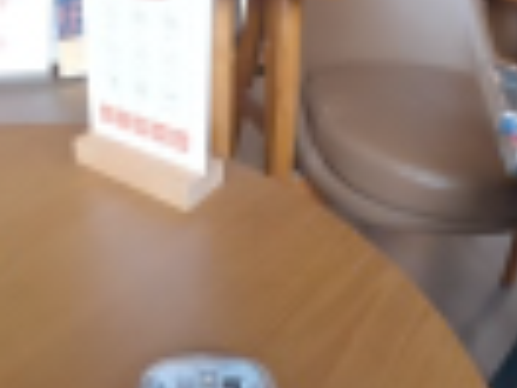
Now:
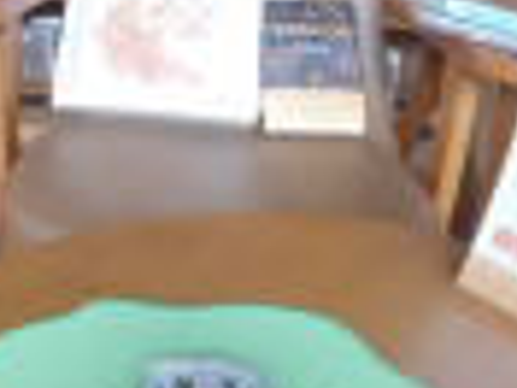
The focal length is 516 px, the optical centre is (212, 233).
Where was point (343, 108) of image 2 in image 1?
hidden
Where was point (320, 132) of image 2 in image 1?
hidden
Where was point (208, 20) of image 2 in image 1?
out of view
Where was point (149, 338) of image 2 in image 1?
out of view
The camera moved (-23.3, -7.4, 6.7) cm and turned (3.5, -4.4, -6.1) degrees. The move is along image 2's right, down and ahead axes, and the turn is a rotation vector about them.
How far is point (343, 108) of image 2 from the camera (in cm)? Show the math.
In image 1: hidden, so can't triangulate
Depth by eye ≈ 72.9 cm
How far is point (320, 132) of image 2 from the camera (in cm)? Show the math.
In image 1: hidden, so can't triangulate
Depth by eye ≈ 73.0 cm
